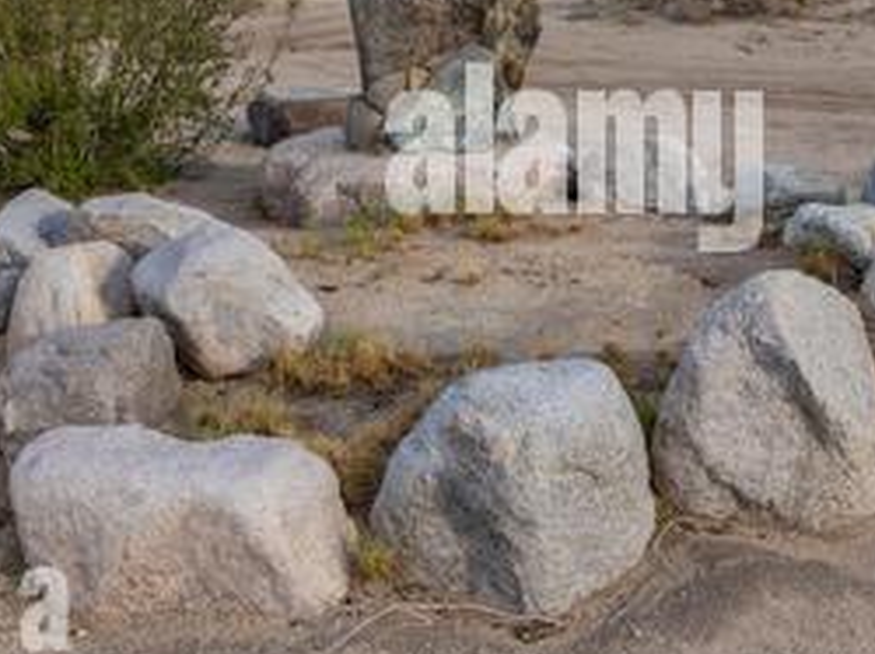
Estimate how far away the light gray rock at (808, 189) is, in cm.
569.5
